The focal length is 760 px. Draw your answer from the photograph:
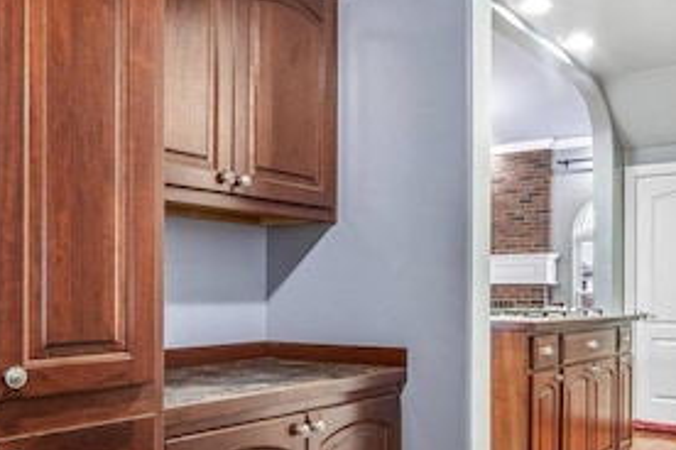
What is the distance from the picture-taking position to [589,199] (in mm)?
7276

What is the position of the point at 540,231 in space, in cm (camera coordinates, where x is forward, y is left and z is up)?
(749, -203, -8)

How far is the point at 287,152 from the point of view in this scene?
7.86 feet

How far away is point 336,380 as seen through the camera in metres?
2.06

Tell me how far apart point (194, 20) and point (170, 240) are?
691mm

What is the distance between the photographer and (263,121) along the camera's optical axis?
2321 millimetres

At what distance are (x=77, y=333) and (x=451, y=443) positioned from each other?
1.26 metres

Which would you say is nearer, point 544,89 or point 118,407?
point 118,407

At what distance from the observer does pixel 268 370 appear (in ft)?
7.70

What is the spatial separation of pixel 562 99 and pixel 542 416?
337 centimetres

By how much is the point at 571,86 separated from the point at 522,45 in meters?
1.12

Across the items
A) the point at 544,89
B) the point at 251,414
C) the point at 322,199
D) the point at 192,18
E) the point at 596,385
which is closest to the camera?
the point at 251,414

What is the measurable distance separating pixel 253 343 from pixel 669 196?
441cm

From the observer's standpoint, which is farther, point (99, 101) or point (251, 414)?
point (251, 414)

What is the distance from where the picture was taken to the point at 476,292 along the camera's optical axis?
2.27 meters

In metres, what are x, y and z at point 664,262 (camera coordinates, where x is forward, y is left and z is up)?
(5.89, -2.62, -0.31)

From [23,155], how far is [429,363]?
1.36 meters

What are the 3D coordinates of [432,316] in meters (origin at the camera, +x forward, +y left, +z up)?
(2.32, -0.29, -0.29)

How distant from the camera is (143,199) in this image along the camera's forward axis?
5.03 ft

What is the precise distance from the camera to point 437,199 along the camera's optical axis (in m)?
2.34

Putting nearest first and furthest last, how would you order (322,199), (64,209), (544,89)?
(64,209) < (322,199) < (544,89)

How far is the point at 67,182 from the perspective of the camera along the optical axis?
140 centimetres
